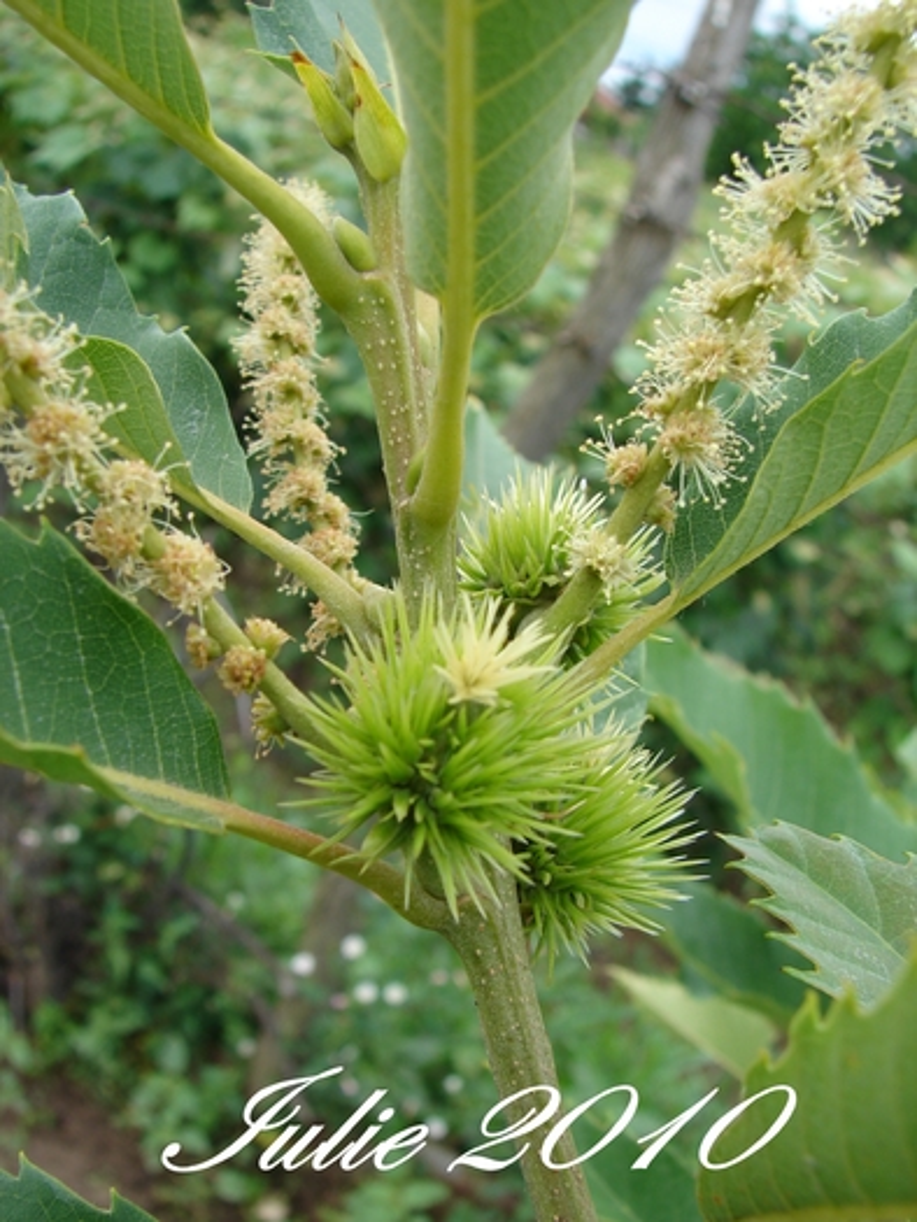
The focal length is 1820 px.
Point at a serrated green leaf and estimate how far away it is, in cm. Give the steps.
Location: (152, 357)
Endpoints: (19, 189), (245, 510)
Size in the image = √((245 - 19)² + (510 - 189)²) = 393 px
Physical size ≈ 3.9 cm
Depth = focal length × physical size / size in the image = 1820 × 3.9 / 393 = 18.1 cm
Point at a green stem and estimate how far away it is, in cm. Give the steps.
Location: (338, 864)
Endpoints: (224, 808), (448, 918)
Size in the image = √((448 - 224)² + (918 - 808)²) = 250 px
Physical size ≈ 2.2 cm
Depth = focal length × physical size / size in the image = 1820 × 2.2 / 250 = 16.0 cm
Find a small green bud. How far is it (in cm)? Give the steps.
Location: (368, 112)
Endpoints: (343, 26), (392, 178)
Size in the image = √((392 - 343)² + (178 - 26)²) = 160 px
Physical size ≈ 1.4 cm
Depth = focal length × physical size / size in the image = 1820 × 1.4 / 160 = 15.9 cm
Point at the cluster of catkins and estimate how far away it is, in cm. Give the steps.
Location: (292, 396)
Endpoints: (287, 187), (320, 643)
Size in the image = √((320 - 287)² + (643 - 187)²) = 457 px
Physical size ≈ 4.4 cm
Depth = focal length × physical size / size in the image = 1820 × 4.4 / 457 = 17.5 cm
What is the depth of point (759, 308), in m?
0.157
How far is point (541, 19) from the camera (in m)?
0.131
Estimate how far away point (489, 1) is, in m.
0.130
